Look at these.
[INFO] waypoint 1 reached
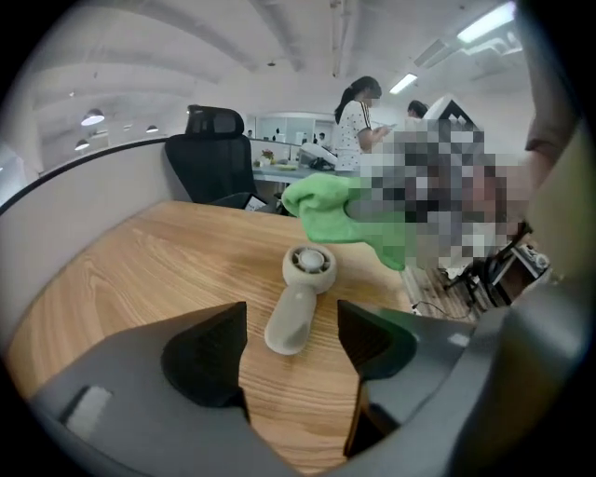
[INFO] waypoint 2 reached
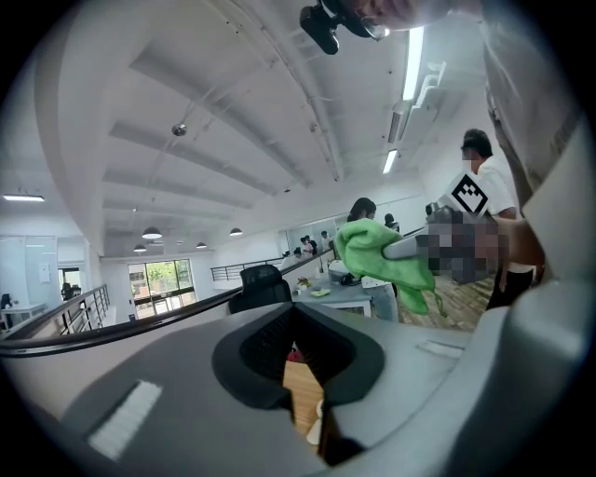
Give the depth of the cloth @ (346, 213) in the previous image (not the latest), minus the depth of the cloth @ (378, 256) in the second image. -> -4.9 cm
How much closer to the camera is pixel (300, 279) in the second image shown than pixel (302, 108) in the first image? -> 208.4 cm
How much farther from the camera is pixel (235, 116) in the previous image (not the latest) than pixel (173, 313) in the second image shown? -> 9.3 cm
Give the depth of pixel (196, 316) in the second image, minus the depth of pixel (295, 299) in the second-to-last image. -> 42.7 cm
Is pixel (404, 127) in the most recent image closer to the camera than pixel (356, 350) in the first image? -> Nope
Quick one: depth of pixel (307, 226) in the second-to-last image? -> 16.3 cm
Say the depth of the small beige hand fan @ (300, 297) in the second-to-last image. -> 13.9 cm
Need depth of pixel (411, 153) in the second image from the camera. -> 310.6 cm
